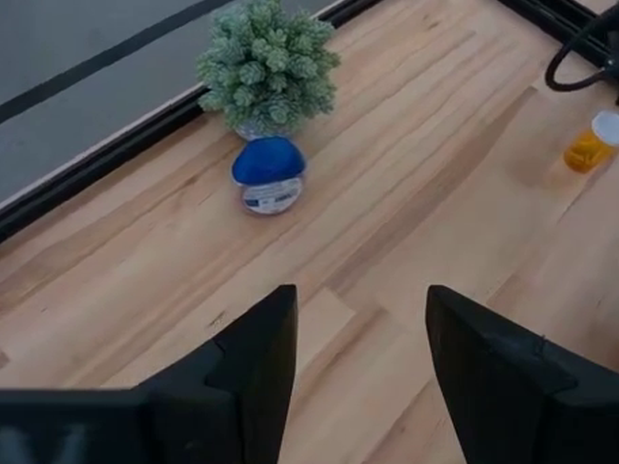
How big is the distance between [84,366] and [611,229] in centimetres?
58.8

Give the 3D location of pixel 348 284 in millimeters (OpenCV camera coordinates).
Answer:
(40, 54, 454)

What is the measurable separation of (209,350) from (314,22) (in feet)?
1.433

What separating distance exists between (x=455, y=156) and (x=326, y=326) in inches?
10.57

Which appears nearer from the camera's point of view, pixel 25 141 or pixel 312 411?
pixel 312 411

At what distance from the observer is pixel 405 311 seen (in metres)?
0.446

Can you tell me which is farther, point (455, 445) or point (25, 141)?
point (25, 141)

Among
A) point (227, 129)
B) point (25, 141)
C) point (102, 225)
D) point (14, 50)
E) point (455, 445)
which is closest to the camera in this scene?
point (455, 445)

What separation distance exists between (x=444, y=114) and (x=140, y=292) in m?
0.422

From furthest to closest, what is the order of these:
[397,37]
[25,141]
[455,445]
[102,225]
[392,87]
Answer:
[25,141]
[397,37]
[392,87]
[102,225]
[455,445]

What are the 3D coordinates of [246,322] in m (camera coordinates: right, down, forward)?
(-0.012, 0.017, 0.082)

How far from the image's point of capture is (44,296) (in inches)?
16.65

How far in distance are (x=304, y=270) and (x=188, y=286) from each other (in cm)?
11.7

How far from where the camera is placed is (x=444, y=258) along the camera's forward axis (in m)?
0.476

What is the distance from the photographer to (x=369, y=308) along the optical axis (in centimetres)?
44.4

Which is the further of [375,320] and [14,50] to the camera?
[14,50]

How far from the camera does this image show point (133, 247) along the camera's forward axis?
45.2 centimetres

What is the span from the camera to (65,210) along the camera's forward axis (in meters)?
0.463

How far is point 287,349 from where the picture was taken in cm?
9.0

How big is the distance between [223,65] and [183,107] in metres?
0.113

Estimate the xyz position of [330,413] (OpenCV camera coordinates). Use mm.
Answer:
(19, 165, 399)

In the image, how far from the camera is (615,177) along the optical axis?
1.789 feet

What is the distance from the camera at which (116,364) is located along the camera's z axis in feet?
1.320
